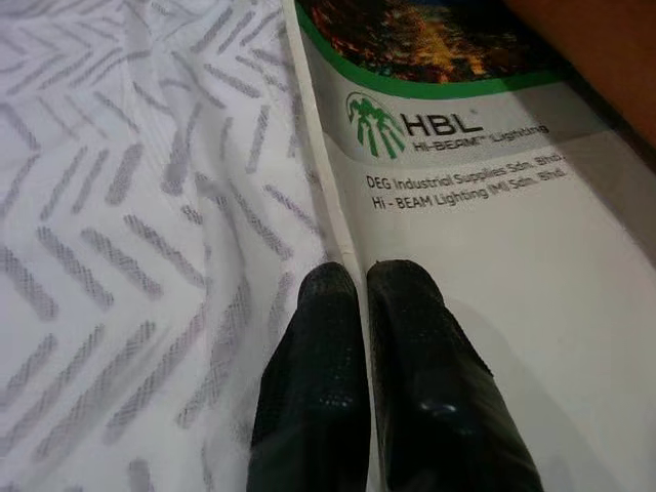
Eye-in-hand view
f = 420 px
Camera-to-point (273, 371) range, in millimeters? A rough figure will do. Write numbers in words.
Sixty-six millimetres
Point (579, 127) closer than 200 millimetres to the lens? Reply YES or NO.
YES
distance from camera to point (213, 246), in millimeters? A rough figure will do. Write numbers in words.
One hundred thirty-nine millimetres
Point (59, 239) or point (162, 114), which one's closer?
Point (59, 239)
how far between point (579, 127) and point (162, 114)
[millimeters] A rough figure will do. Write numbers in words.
One hundred sixty-nine millimetres
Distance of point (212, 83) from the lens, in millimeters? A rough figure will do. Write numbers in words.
One hundred eighty-four millimetres
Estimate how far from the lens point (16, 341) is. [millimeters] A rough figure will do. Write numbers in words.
One hundred twenty-six millimetres
